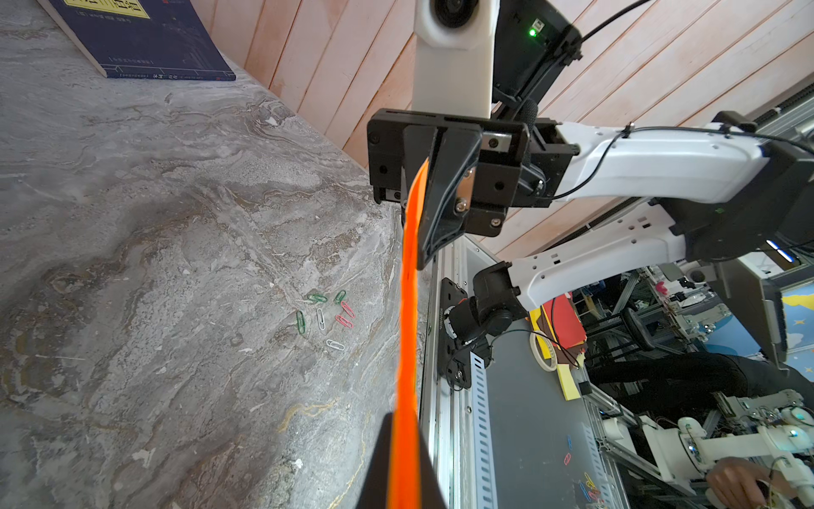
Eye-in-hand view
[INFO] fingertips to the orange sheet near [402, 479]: 32 millimetres
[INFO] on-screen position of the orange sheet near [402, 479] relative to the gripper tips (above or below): below
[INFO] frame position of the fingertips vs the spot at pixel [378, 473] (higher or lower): higher
